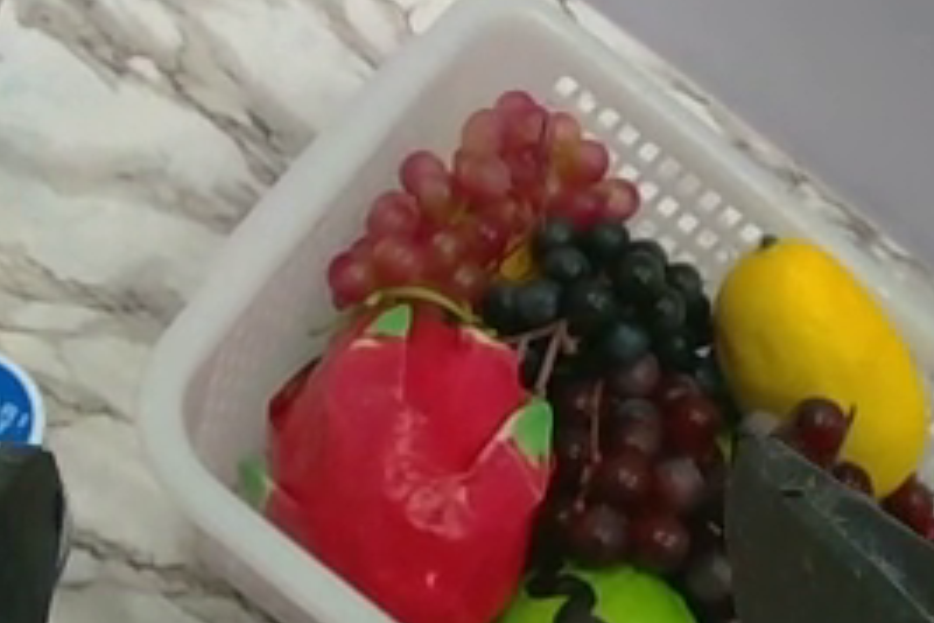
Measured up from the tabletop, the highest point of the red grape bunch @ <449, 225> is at 3.8 inches.
